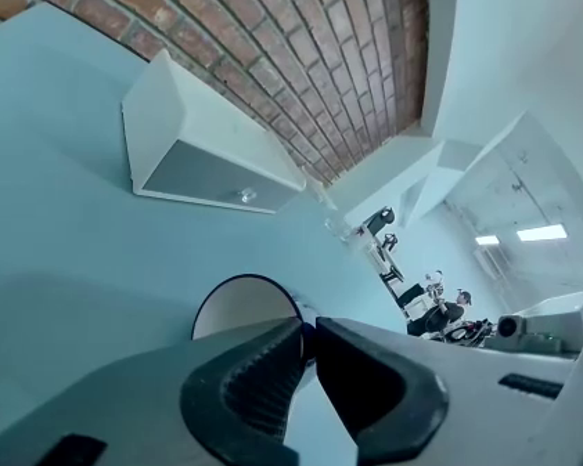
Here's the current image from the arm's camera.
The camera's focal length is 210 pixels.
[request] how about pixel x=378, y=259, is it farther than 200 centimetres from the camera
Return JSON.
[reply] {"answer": false}
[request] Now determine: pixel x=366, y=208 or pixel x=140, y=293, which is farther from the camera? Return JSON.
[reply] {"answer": "pixel x=366, y=208"}
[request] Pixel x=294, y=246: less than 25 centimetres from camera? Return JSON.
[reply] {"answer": false}
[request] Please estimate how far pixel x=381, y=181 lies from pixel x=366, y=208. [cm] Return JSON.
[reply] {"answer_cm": 21.2}
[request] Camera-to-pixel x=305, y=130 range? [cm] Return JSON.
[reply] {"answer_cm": 67.0}
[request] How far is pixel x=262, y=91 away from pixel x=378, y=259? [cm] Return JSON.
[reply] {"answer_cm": 133.7}
